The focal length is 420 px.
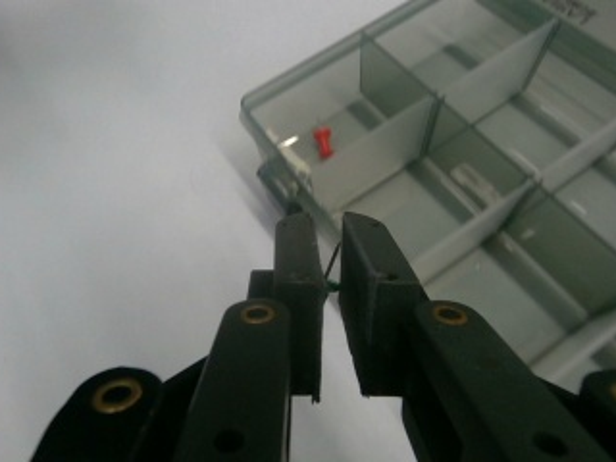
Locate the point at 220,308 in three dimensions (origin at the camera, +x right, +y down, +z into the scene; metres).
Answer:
(-0.038, 0.034, 0.179)

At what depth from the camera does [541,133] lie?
0.660 feet

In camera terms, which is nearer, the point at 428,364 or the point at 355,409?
the point at 428,364

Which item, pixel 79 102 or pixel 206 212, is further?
pixel 79 102

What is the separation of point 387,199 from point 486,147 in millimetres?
49

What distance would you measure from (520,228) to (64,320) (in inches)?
7.81

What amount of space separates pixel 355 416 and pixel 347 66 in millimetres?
150

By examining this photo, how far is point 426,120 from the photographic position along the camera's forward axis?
0.171 meters

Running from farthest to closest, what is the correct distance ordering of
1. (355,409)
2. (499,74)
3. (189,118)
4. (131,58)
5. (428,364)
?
(131,58) > (189,118) > (499,74) > (355,409) > (428,364)

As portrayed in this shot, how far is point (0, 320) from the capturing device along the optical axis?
7.29 inches

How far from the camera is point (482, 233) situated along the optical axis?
16.2 cm

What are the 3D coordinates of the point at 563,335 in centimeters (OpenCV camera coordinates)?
(9.6, 4.0, 16.2)

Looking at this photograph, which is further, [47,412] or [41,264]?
[41,264]

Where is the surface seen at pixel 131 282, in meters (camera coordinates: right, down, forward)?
(-0.081, 0.023, 0.188)

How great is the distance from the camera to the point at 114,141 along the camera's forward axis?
22.3cm

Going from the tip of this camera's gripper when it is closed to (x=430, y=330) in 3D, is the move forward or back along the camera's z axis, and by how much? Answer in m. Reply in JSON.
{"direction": "back", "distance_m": 0.045}

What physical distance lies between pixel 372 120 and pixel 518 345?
0.121 m

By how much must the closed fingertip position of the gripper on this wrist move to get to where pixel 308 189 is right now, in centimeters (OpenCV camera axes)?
(-0.3, -2.2, 4.0)

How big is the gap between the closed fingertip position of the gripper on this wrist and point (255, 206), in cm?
9.3

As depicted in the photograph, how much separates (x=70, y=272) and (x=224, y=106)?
11.5cm

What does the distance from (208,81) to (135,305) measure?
131mm

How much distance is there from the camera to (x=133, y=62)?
9.75 inches

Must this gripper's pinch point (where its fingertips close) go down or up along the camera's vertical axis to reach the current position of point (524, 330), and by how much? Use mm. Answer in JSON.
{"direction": "down", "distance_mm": 32}

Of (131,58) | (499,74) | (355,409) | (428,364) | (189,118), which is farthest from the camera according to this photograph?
(131,58)

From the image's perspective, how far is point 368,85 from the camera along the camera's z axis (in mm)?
204

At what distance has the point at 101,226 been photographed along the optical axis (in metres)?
0.201

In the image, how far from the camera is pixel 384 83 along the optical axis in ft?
0.632
